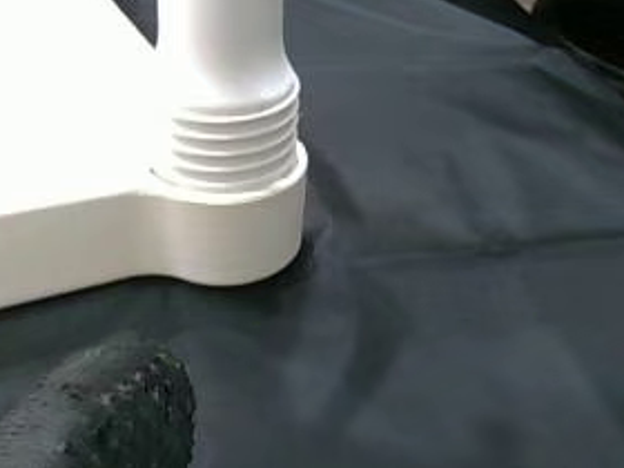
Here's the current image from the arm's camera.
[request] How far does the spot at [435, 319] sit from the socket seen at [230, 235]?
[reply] approximately 7.6 cm
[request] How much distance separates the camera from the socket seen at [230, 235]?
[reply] approximately 30.6 cm
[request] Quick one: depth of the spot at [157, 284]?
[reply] approximately 32.1 cm
